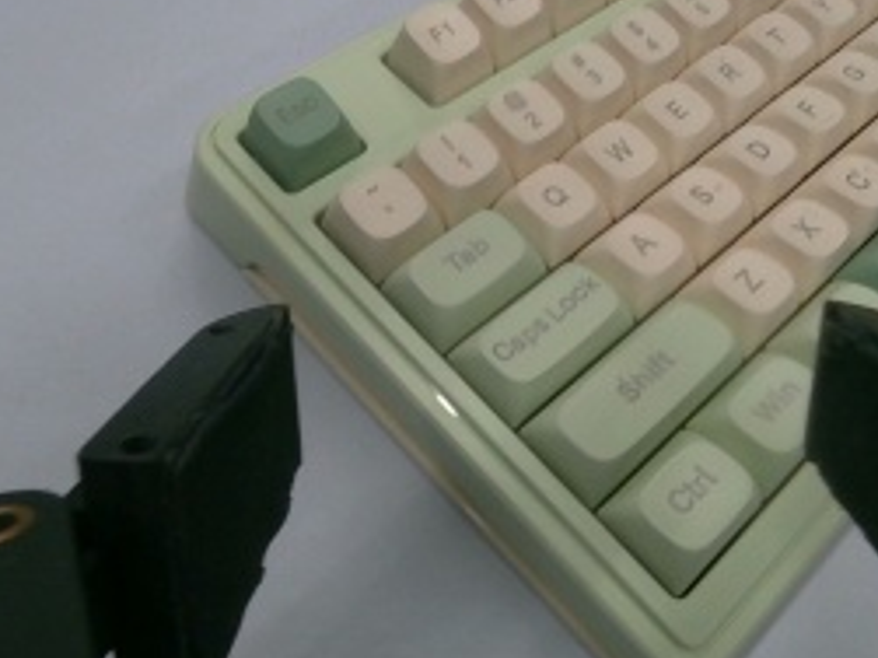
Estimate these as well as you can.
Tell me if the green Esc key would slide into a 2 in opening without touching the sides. Yes.
